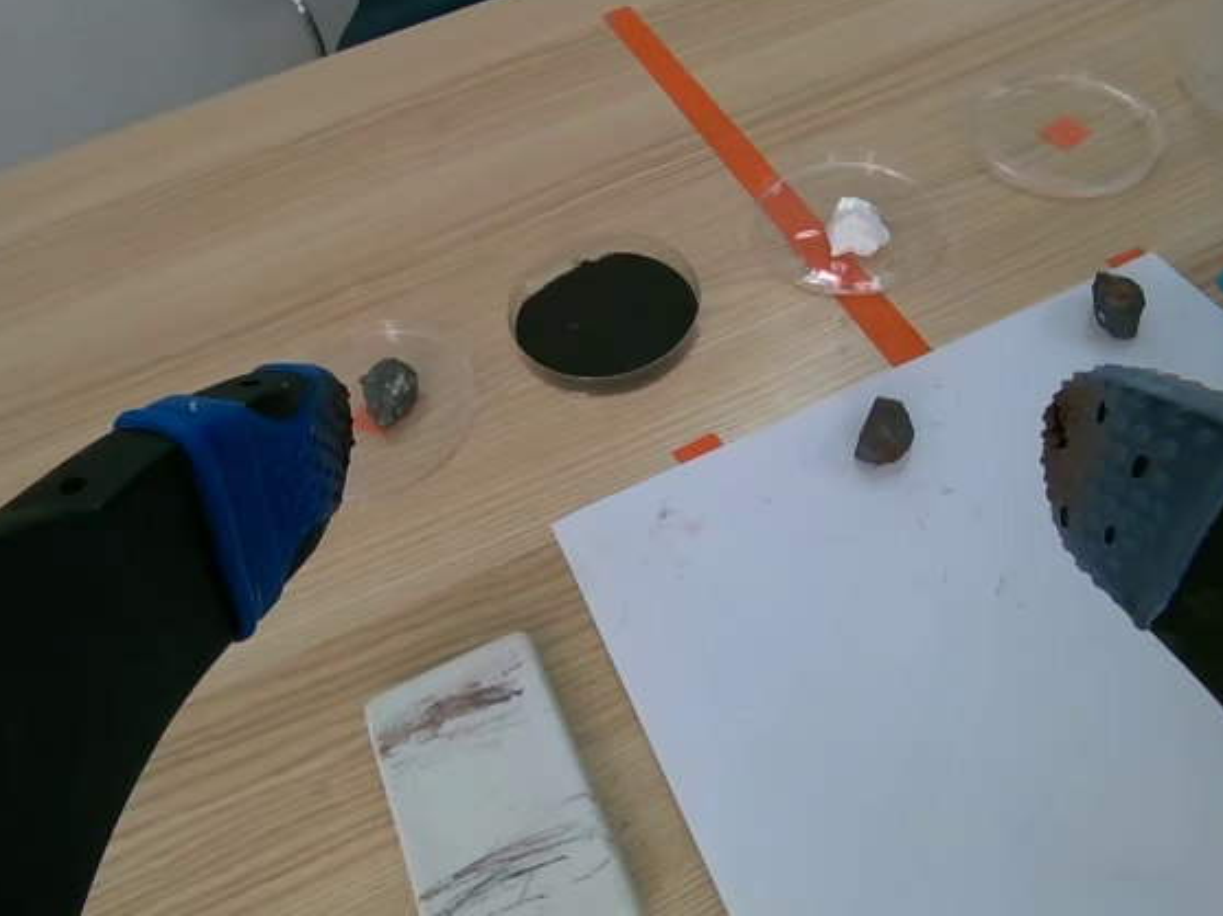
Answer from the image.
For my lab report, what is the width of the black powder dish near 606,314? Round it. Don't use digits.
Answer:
nine centimetres
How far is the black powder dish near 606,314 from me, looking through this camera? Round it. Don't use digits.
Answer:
forty centimetres
